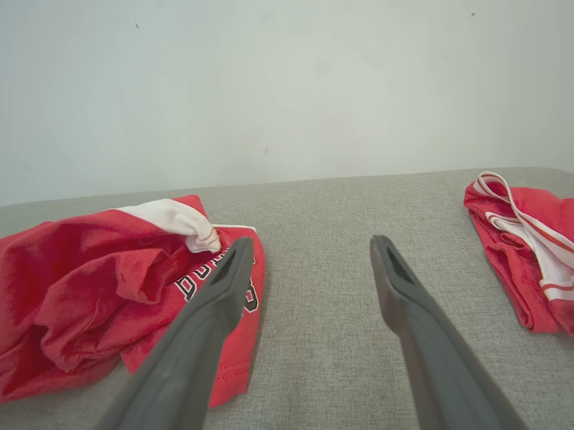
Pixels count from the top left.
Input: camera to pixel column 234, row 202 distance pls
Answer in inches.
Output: approx. 15.5 inches
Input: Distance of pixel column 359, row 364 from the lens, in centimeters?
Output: approx. 17.2 centimeters
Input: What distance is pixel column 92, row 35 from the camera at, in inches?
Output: approx. 22.8 inches
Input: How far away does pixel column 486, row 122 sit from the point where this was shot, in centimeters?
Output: approx. 52.5 centimeters
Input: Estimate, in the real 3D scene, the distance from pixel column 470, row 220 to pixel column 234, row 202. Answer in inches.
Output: approx. 11.1 inches
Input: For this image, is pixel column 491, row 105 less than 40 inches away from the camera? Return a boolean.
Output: true
